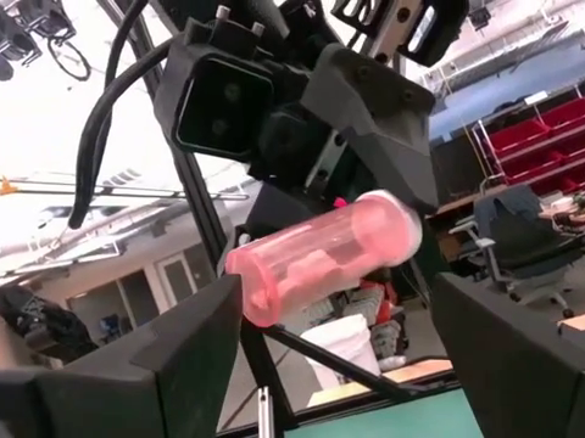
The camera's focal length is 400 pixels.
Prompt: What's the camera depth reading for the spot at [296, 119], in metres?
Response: roughly 0.19 m

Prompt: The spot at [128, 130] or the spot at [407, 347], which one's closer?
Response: the spot at [407, 347]

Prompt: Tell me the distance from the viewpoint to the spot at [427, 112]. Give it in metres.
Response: roughly 0.18 m

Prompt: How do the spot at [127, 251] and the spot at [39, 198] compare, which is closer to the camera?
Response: the spot at [39, 198]

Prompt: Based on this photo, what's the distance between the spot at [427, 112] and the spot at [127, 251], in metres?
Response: roughly 5.28 m

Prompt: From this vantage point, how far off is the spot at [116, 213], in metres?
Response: roughly 4.88 m

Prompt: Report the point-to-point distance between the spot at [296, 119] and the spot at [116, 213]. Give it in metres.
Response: roughly 5.17 m

